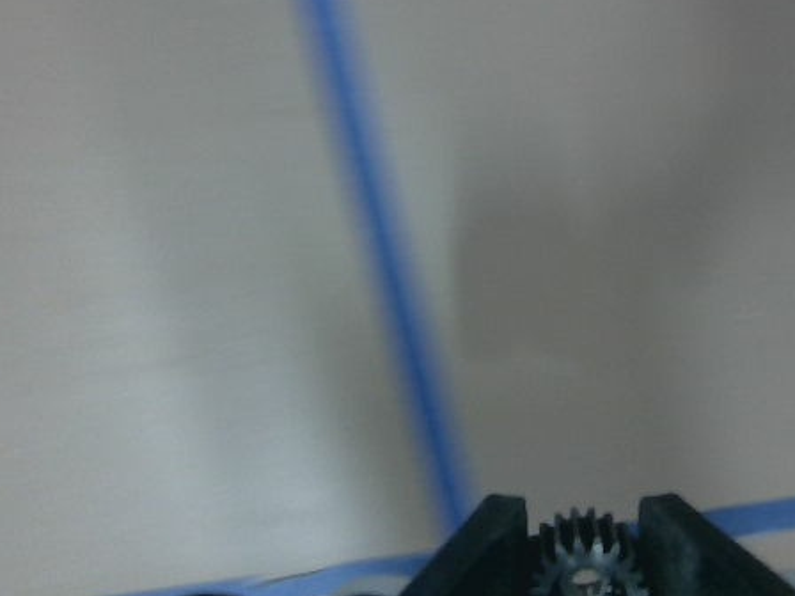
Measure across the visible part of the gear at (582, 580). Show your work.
Physical size ≈ 1.7 cm
Opposite edges: (533, 580), (643, 580)
Size in pixels = 643 - 533 = 110 px
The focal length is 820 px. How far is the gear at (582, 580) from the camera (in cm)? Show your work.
Depth = focal length × physical size / size in pixels = 820 × 1.7 / 110 = 12.7 cm
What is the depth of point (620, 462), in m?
0.224
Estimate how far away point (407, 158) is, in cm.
20.9
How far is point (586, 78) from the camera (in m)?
0.204
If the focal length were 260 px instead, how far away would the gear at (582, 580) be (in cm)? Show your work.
Depth = focal length × physical size / size in pixels = 260 × 1.7 / 110 = 4.0 cm
